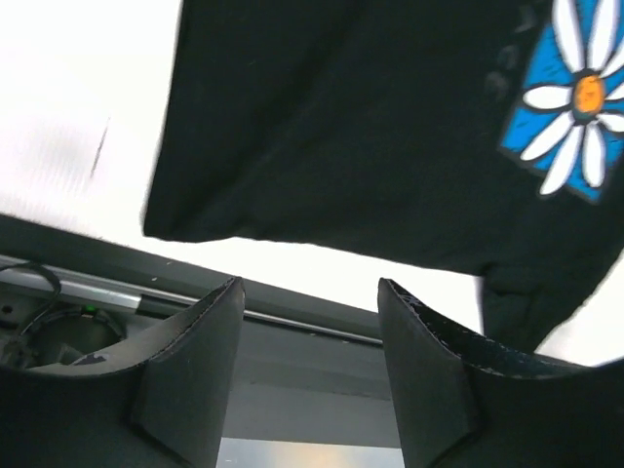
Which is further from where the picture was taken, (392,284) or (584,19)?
(584,19)

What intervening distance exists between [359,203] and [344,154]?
4.8 cm

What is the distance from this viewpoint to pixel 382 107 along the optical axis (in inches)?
13.14

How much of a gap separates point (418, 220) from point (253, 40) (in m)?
0.225

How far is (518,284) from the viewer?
0.470 m

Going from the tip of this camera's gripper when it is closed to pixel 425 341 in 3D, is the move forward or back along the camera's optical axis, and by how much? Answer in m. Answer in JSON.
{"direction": "back", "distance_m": 0.064}

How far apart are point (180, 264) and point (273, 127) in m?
0.136

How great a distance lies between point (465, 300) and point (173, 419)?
43.2cm

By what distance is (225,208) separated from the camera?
1.019 feet

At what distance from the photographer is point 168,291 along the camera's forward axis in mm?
320

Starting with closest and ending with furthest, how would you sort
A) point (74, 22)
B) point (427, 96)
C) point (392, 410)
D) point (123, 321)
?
point (74, 22) < point (123, 321) < point (427, 96) < point (392, 410)

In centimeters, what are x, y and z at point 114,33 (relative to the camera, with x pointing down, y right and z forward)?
(-13.6, -13.2, 24.9)

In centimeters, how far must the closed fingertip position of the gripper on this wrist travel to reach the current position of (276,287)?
21.0

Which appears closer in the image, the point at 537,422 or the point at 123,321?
the point at 537,422

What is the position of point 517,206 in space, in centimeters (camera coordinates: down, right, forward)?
(-3.8, 23.0, 43.1)

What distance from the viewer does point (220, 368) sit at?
0.365 ft

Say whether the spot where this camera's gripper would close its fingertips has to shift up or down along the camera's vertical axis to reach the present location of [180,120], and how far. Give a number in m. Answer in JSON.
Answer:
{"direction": "up", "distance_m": 0.105}

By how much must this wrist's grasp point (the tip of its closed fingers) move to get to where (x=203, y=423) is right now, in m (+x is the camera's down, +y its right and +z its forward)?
(0.029, -0.026, -0.055)

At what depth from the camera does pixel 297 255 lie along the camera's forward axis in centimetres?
35.2

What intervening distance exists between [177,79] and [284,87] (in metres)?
0.078

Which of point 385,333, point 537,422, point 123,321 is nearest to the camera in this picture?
point 537,422

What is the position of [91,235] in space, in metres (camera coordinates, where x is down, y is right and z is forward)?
(-0.004, -0.168, 0.285)

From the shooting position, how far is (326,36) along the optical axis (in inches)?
11.66

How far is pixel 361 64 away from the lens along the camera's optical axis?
1.030 ft

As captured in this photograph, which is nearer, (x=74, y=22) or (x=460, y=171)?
(x=74, y=22)

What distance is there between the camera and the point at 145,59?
0.260 meters

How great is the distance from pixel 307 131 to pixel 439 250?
0.197 metres
